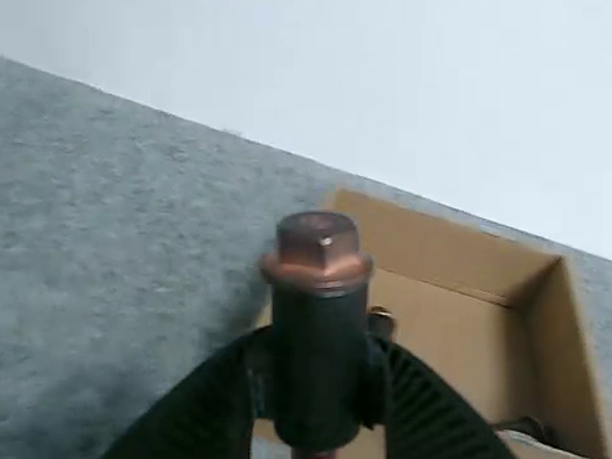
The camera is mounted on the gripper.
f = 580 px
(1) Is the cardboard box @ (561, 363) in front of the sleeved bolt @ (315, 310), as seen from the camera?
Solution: No.
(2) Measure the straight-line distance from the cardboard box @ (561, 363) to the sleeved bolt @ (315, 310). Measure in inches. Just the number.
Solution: 9
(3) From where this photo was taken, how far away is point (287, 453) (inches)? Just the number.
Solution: 10
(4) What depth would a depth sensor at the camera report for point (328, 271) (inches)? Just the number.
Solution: 4
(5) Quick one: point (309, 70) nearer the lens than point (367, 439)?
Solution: No.
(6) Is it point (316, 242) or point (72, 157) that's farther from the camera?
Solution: point (72, 157)
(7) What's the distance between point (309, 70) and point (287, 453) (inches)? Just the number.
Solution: 12
